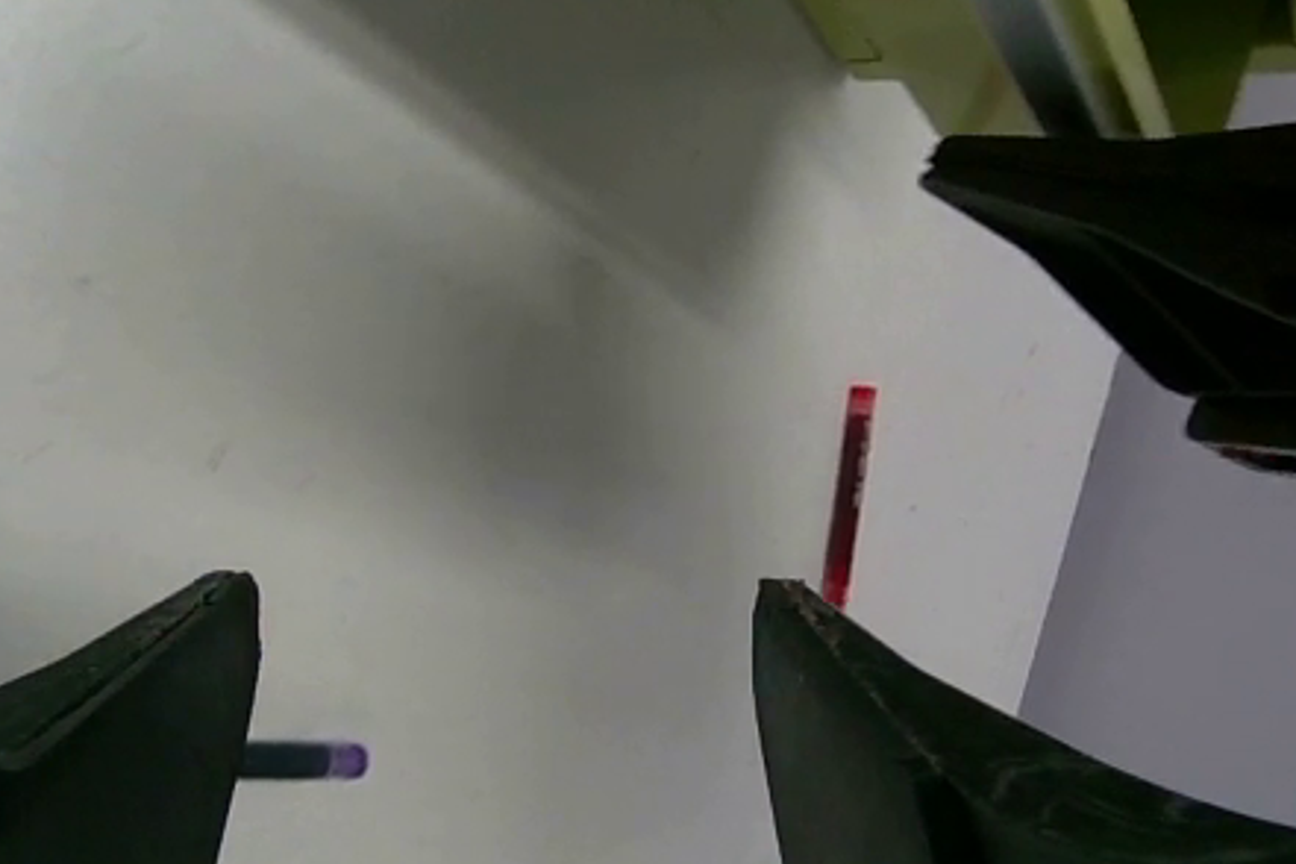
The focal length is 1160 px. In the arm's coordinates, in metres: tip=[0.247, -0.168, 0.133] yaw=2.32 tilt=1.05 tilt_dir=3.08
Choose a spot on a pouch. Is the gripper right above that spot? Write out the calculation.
Pouch: at (1271, 274)
Going straight down, the gripper lands at: (35, 463)
Error right in the picture ≈ 0.136 m
Error up in the picture ≈ 0.037 m
Picture right, in the arm's axes = (cos(yaw), sin(yaw)) = (cos(2.32), sin(2.32)) = (-0.681, 0.732)
Picture up, in the arm's axes = (-sin(yaw), cos(yaw)) = (-0.732, -0.681)
Move = error right * picture right + error up * picture up = 0.136 * (-0.681, 0.732) + 0.037 * (-0.732, -0.681) = (-0.120, 0.074) m
Target = tip + move = (0.247, -0.168) + (-0.120, 0.074) = (0.127, -0.094) m
Distance to move = sqrt((-0.120)^2 + 0.074^2) = 0.141 m
Lined up (within 0.02 m)? 0.141 >= 0.02, so no
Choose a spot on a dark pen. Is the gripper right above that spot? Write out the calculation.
Dark pen: at (312, 756)
Going straight down, the gripper lands at: (35, 463)
Error right in the picture ≈ 0.059 m
Error up in the picture ≈ -0.085 m
Picture right, in the arm's axes = (cos(yaw), sin(yaw)) = (cos(2.32), sin(2.32)) = (-0.681, 0.732)
Picture up, in the arm's axes = (-sin(yaw), cos(yaw)) = (-0.732, -0.681)
Move = error right * picture right + error up * picture up = 0.059 * (-0.681, 0.732) + (-0.085) * (-0.732, -0.681) = (0.022, 0.101) m
Target = tip + move = (0.247, -0.168) + (0.022, 0.101) = (0.269, -0.067) m
Distance to move = sqrt(0.022^2 + 0.101^2) = 0.103 m
Lined up (within 0.02 m)? 0.103 >= 0.02, so no
